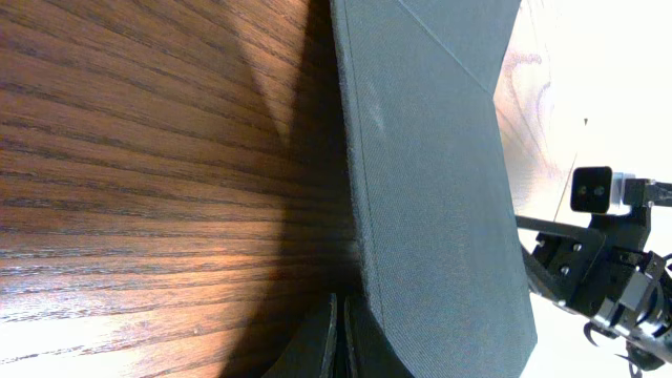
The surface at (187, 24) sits 9 cm from the camera.
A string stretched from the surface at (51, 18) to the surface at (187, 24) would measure 3 cm.
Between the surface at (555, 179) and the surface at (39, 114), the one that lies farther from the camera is the surface at (555, 179).
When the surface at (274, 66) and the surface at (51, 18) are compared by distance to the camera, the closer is the surface at (51, 18).
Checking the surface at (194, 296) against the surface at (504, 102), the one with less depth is the surface at (194, 296).
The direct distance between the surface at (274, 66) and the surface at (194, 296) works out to 8 cm.
